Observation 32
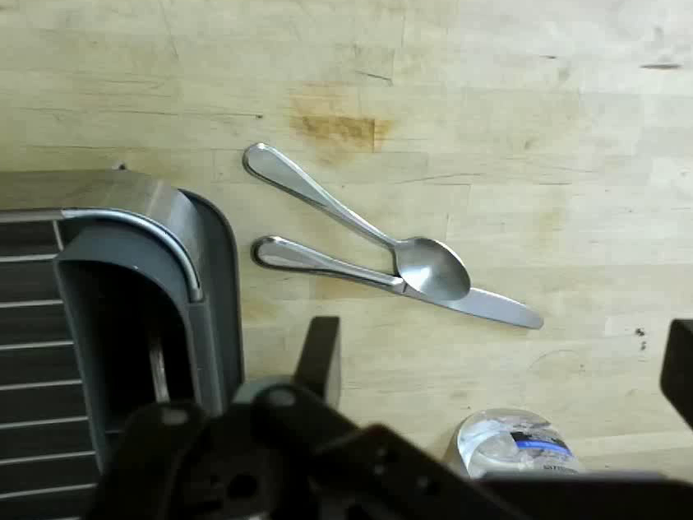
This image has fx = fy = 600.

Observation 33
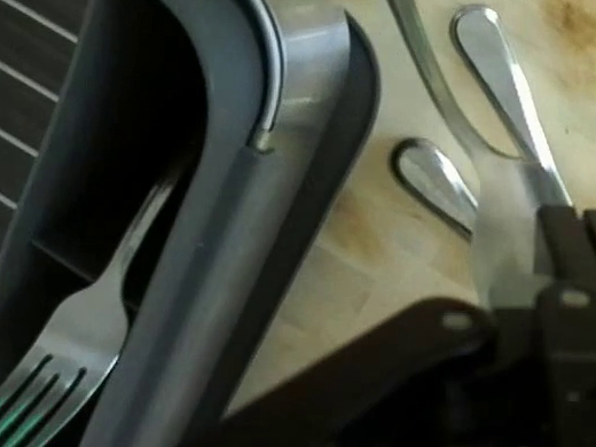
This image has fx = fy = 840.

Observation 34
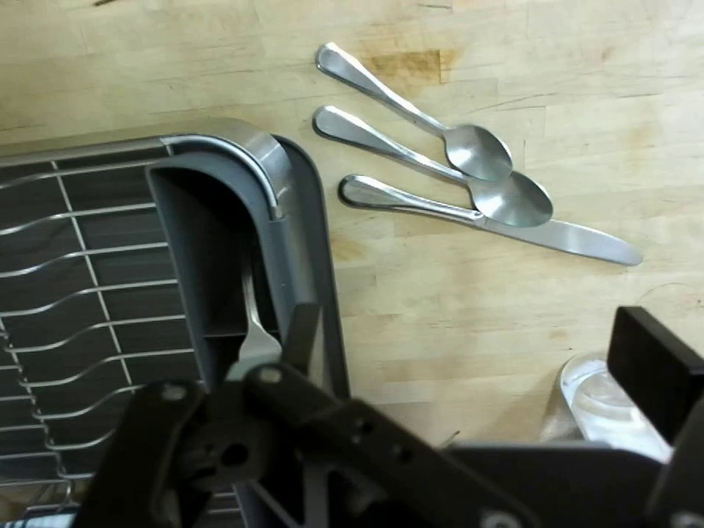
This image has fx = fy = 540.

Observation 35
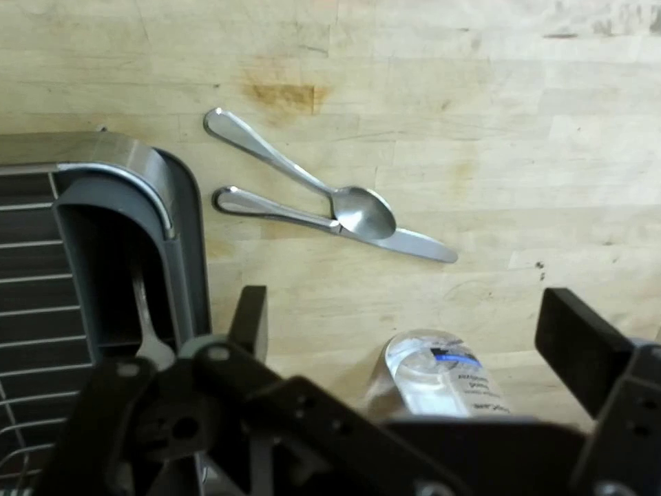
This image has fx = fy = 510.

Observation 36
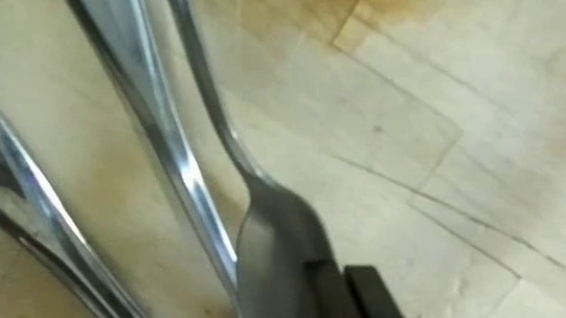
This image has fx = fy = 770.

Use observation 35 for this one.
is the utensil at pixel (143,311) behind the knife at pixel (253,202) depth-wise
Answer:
No
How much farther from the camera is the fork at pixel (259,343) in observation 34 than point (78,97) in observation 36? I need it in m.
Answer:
0.104 metres
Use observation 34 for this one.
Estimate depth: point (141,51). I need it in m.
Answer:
0.400 metres
